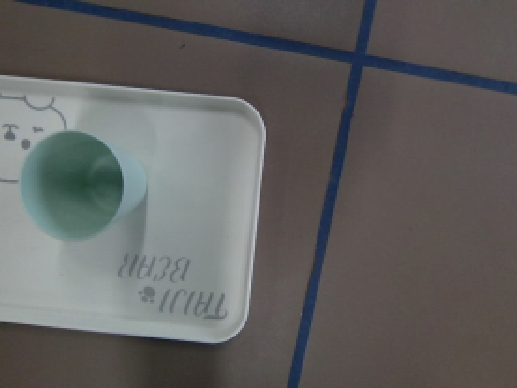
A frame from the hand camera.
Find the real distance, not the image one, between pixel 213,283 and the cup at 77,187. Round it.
~15 centimetres
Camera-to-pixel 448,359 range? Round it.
~36 centimetres
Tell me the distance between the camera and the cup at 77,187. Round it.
~33 centimetres
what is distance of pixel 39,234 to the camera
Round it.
~35 centimetres
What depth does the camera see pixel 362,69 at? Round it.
~34 centimetres
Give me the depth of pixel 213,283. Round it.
~35 centimetres
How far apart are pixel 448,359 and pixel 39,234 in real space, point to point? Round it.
~40 centimetres
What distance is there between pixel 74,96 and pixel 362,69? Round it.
~26 centimetres
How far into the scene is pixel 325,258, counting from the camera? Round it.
~35 centimetres
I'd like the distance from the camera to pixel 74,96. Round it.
~34 centimetres
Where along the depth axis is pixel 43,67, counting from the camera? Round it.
~34 centimetres
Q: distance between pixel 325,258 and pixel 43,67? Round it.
~31 centimetres
